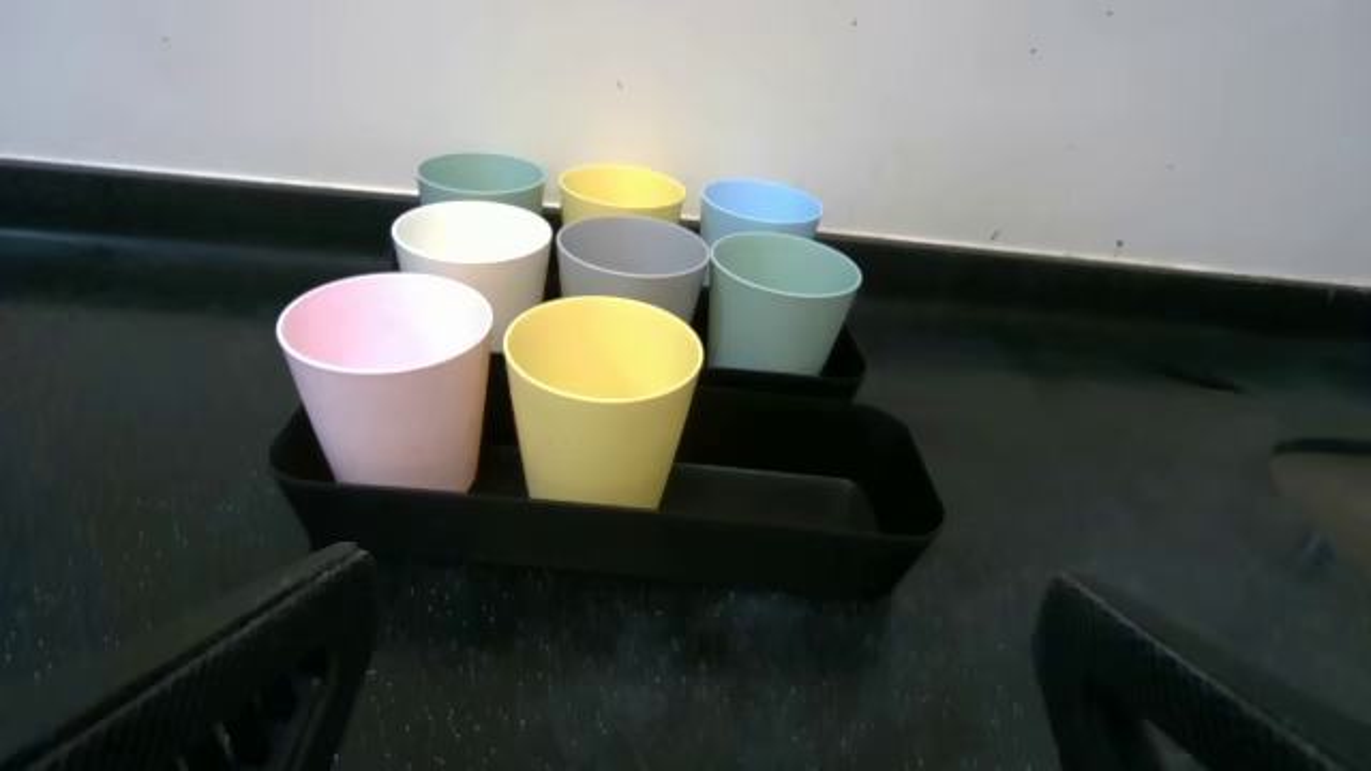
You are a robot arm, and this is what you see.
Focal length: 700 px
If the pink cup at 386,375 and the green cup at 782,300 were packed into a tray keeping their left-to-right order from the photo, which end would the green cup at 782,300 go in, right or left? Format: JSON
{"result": "right"}
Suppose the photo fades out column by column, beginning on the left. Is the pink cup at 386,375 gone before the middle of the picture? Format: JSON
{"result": "yes"}
